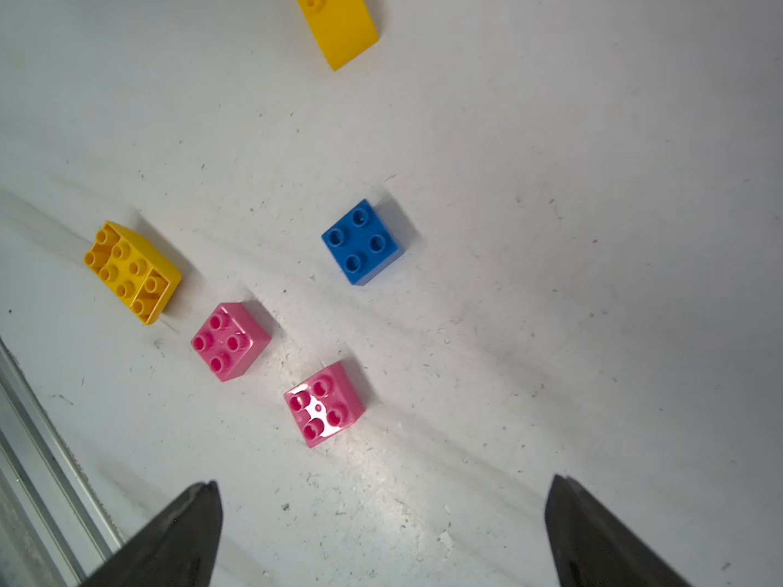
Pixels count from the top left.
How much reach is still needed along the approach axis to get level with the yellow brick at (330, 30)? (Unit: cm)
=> 18
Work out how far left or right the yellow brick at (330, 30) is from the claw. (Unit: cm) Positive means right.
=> -3
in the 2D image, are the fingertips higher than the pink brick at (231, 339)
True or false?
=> false
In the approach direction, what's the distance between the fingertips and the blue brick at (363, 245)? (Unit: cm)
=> 12
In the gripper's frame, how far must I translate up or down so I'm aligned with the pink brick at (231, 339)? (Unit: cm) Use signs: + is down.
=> 3
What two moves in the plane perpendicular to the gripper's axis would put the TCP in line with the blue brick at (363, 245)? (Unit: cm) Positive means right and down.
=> [-1, -2]
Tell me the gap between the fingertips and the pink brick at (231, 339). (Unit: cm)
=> 15
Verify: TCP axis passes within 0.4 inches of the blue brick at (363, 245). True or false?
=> false
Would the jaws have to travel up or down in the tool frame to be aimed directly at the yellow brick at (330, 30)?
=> up
